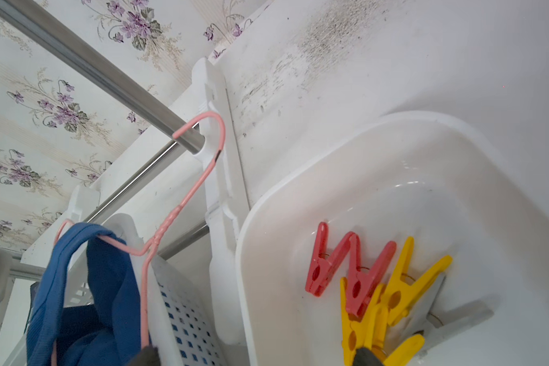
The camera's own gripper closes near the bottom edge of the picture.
Along the line the hand is pointing, how far ahead of the fingertips does the glossy yellow clothespin near <401, 295> lie, in centimetres? Roughly is fine. Spell it out. eight centimetres
is it lined up with the red clothespin near <323, 265> within 4 centimetres or not nope
Lateral shift needed to align the end effector with the glossy yellow clothespin near <401, 295>, in centimetres? Roughly is fine. Spell it out. ten centimetres to the right
how far do I still have to push forward to be even with the red clothespin near <323, 265>
(Unit: centimetres) Roughly is fine. Spell it out. eleven centimetres
